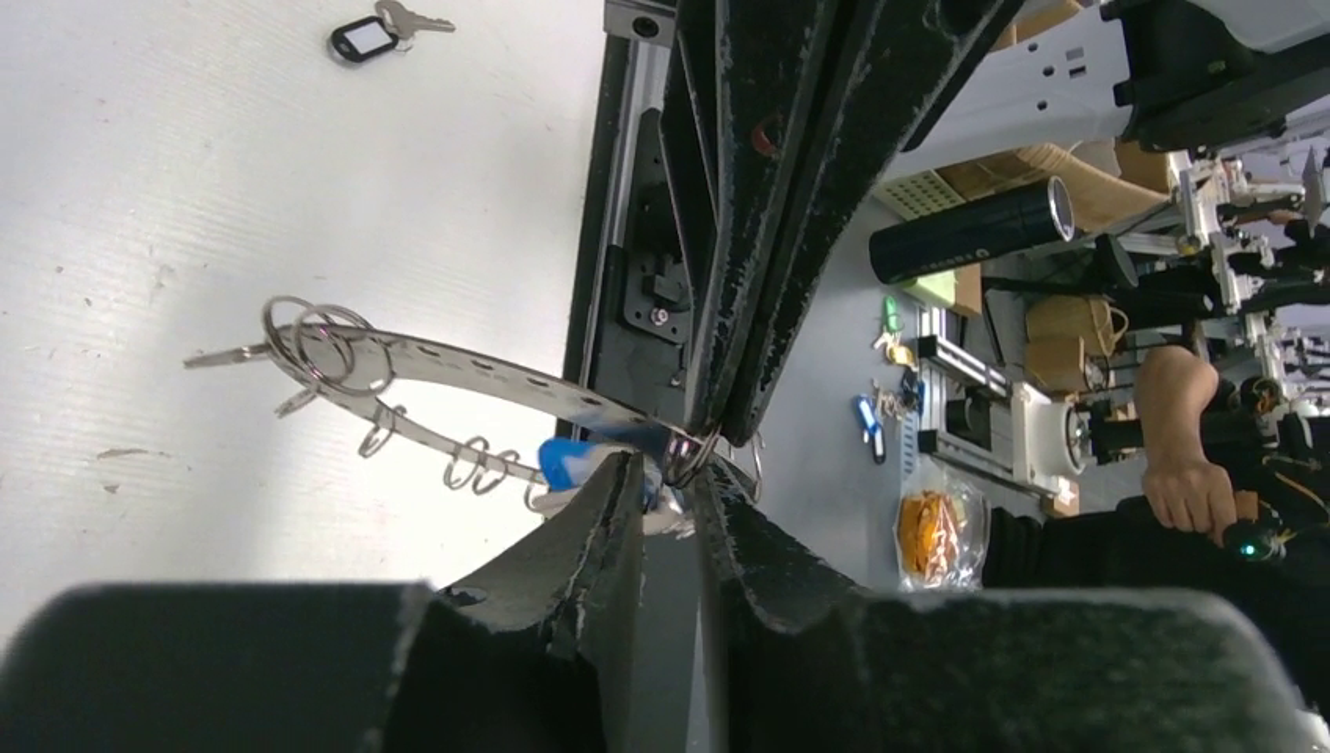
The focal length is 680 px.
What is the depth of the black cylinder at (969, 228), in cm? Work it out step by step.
True size ~ 6.5 cm
Opposite edges: (963, 204), (978, 260)
Size in the image = sqrt((978 - 963)**2 + (260 - 204)**2) = 58 px
Distance = focal length * true size / size in the image = 680 * 6.5 / 58 = 76.2 cm
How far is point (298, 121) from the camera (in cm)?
38.3
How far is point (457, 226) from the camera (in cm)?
44.4
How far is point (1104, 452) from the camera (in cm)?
100.6
